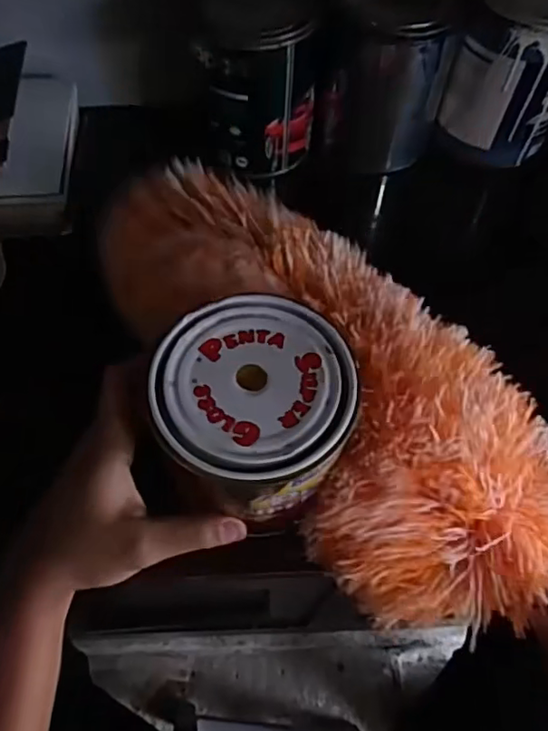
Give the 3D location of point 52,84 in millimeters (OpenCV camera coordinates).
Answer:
(-197, -248, 506)

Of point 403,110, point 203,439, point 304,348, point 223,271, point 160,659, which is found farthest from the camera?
point 160,659

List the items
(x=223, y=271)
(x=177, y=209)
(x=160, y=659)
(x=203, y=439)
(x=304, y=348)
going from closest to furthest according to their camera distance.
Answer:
(x=203, y=439), (x=304, y=348), (x=223, y=271), (x=177, y=209), (x=160, y=659)

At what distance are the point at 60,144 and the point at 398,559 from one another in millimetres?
417

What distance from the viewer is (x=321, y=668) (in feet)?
3.60

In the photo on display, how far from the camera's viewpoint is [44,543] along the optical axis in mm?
321

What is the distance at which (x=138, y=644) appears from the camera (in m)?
1.03

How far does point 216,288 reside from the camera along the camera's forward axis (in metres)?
0.36

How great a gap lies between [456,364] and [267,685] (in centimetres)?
95.6

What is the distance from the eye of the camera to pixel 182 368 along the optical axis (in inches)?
11.70

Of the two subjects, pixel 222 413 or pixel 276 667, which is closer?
pixel 222 413

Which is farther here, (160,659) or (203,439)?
(160,659)

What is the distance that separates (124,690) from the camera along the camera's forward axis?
41.70 inches

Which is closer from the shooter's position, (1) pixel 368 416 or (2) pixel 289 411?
(2) pixel 289 411

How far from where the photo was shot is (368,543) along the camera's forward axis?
321mm

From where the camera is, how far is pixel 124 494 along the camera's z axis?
0.33 m

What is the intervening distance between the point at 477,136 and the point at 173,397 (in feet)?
1.30

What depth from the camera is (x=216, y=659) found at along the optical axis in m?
1.07

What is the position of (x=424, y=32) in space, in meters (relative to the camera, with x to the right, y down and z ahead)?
(0.110, -0.246, 0.438)

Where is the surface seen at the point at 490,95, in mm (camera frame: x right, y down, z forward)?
(177, -222, 491)

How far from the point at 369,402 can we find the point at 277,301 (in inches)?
2.95

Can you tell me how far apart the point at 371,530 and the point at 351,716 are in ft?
3.03

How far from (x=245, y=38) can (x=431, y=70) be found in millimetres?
147
